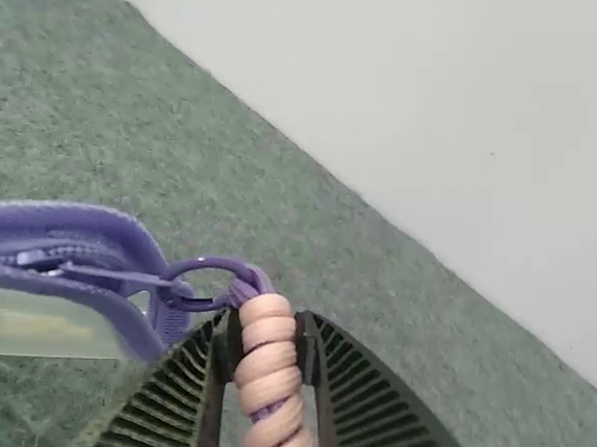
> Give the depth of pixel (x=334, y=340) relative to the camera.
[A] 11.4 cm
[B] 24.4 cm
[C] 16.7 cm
A
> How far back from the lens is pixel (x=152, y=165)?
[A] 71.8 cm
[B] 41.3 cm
B
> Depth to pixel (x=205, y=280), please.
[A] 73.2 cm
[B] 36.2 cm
B
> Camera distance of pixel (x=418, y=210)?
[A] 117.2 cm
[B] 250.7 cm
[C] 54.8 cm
C
